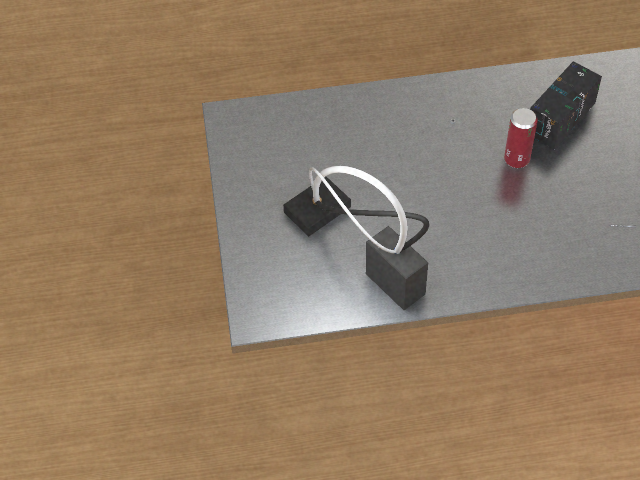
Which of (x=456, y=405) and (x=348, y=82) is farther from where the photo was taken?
(x=348, y=82)

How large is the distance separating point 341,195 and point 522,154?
375 mm

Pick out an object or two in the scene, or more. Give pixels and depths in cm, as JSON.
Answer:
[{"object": "can", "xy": [520, 137], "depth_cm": 238.4}]

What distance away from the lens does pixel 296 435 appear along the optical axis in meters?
2.88

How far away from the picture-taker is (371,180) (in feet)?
6.75

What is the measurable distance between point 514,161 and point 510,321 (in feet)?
2.29

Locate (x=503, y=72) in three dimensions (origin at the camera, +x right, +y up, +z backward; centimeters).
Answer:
(39.8, 36.3, -261.8)

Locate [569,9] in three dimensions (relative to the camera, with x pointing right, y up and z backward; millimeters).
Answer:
(755, 697, -3651)

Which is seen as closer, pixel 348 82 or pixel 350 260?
pixel 350 260

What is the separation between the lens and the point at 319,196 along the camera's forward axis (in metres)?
2.40

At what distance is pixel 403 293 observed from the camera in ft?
7.34

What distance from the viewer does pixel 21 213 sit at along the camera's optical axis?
10.721 feet

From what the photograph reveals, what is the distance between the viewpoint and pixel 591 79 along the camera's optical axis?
2.49 metres

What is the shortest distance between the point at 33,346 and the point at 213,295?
0.47 meters

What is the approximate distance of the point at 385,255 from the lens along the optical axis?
221.8cm

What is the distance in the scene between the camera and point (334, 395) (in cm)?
293.3

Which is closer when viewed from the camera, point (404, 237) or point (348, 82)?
point (404, 237)

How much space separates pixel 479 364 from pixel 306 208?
809 millimetres
